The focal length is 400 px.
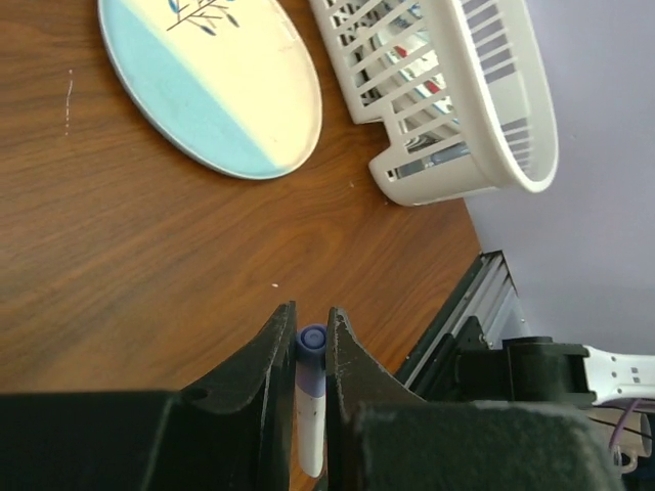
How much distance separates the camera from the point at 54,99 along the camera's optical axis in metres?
0.24

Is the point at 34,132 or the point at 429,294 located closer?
the point at 34,132

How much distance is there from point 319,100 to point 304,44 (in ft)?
0.24

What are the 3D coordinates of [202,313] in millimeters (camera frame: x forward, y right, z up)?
(287, -95, -47)

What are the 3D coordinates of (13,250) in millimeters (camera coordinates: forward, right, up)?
(213, -173, -1)

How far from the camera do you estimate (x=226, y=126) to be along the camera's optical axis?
0.32m

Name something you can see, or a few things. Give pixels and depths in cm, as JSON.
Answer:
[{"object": "dark blue pen cap", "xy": [312, 347], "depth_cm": 13.0}]

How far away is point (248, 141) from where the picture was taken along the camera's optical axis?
0.34m

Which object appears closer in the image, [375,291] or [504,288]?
[375,291]

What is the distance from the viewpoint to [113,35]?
0.27 metres

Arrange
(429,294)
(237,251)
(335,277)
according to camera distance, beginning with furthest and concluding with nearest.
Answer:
(429,294)
(335,277)
(237,251)

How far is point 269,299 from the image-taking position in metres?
0.33

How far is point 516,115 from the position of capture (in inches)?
23.03

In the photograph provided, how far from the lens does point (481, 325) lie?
0.62 m

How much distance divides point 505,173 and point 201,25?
295 millimetres

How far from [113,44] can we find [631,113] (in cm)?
63.1

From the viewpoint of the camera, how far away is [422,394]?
461 mm

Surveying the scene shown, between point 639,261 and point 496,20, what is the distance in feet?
1.40
